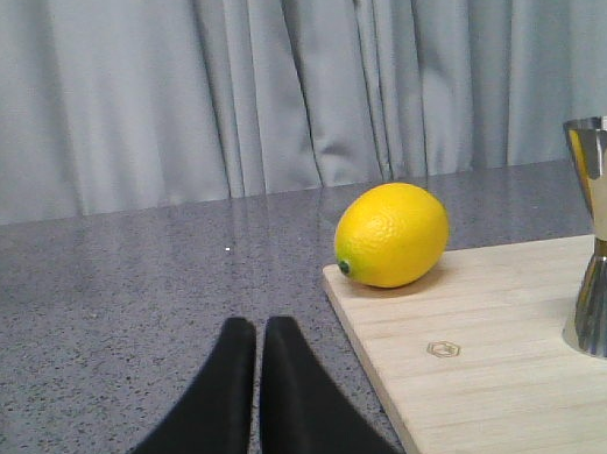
Width across the lemon, please. [centimeters] Round it. 7
Can you estimate how far the small hexagon stamp at x=442, y=348 is from the wooden board at x=520, y=415 in centimeters? Round it. 6
Which is further into the scene, the jigger or the small hexagon stamp? small hexagon stamp
